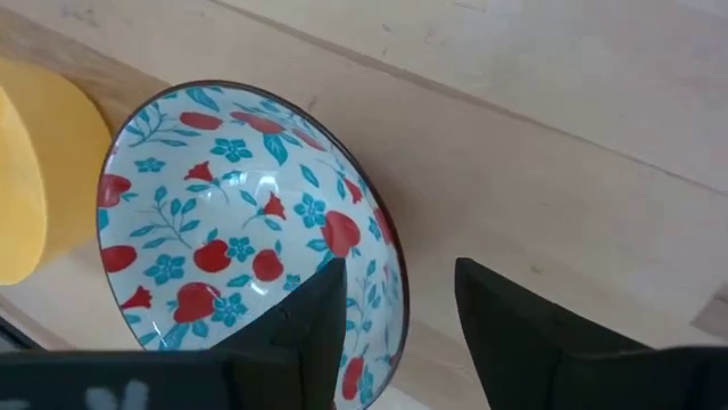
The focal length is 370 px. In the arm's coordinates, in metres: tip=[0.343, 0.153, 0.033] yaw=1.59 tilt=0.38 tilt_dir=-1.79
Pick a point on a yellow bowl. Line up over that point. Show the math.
Yellow bowl: pixel (54, 131)
Where the gripper would land: (401, 270)
Error right in the image ≈ -0.165 m
Error up in the image ≈ 0.035 m
Image right, in the arm's axes = (cos(yaw), sin(yaw)) = (cos(1.59), sin(1.59)) = (-0.019, 1.000)
Image up, in the arm's axes = (-sin(yaw), cos(yaw)) = (-1.000, -0.019)
Move = error right × image right + error up × image up = -0.165 × (-0.019, 1.000) + 0.035 × (-1.000, -0.019) = (-0.032, -0.166) m
Target = tip + move = (0.343, 0.153) + (-0.032, -0.166) = (0.311, -0.013) m
Distance to move = √((-0.032)² + (-0.166)²) = 0.169 m
Lined up before the move (within 0.02 m)? 0.169 ≥ 0.02, so no
